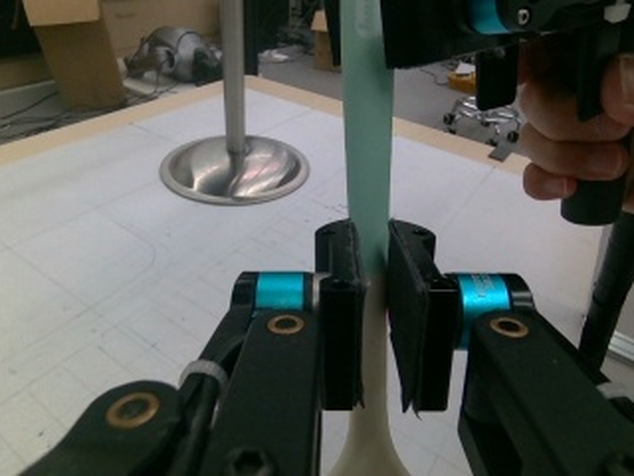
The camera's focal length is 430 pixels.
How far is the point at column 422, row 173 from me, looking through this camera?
46.0 centimeters
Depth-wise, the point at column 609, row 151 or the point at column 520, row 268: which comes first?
the point at column 609, row 151
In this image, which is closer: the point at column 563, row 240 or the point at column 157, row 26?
the point at column 563, row 240
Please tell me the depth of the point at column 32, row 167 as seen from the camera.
42.2 centimeters
